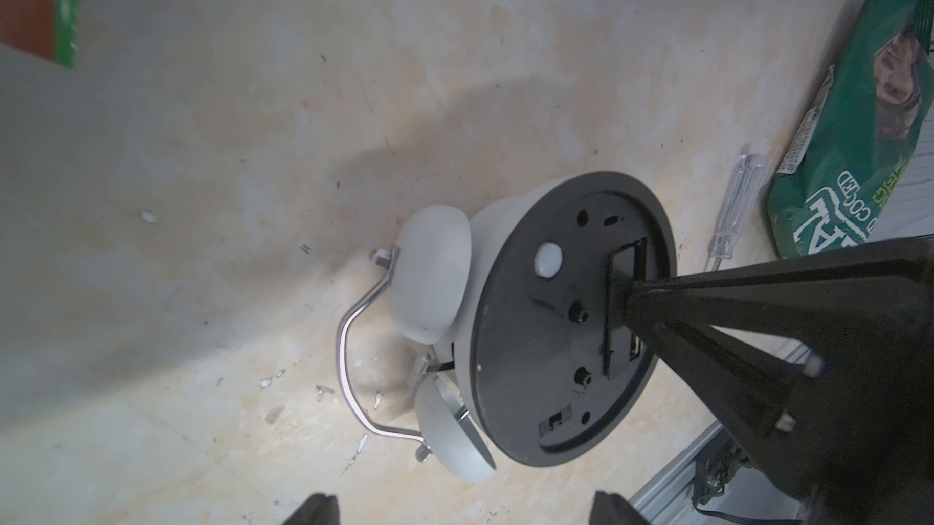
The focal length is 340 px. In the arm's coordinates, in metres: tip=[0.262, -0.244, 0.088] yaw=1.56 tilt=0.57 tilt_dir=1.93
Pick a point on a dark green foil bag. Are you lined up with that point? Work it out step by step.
Dark green foil bag: at (856, 143)
Going straight down, the gripper lands at: (371, 386)
Offset right in the image ≈ 0.387 m
Offset up in the image ≈ 0.118 m
Image right, in the arm's axes = (cos(yaw), sin(yaw)) = (cos(1.56), sin(1.56)) = (0.011, 1.000)
Image up, in the arm's axes = (-sin(yaw), cos(yaw)) = (-1.000, 0.011)
Move = offset right × image right + offset up × image up = 0.387 × (0.011, 1.000) + 0.118 × (-1.000, 0.011) = (-0.114, 0.388) m
Target = tip + move = (0.262, -0.244) + (-0.114, 0.388) = (0.148, 0.144) m
Distance to move = √((-0.114)² + 0.388²) = 0.404 m
Lined up (within 0.02 m)? 0.404 ≥ 0.02, so no
